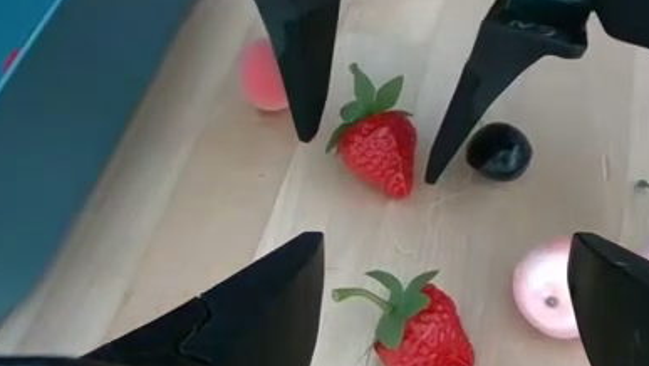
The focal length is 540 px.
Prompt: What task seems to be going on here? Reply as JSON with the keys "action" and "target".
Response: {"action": "picking up", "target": "strawberry"}

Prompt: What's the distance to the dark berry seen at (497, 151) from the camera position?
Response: 204 millimetres

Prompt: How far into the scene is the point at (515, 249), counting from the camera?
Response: 206 millimetres

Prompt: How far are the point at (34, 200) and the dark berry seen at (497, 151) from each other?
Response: 179 millimetres

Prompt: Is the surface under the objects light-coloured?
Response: Yes, the surface is a light wood colour.

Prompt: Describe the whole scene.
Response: Black gripper fingers reach in over a pale wooden surface where two red strawberries with green leaves are lying. Around them are a shiny black ball-shaped item and a couple of round pink items. Part of a blue object fills the upper left corner.

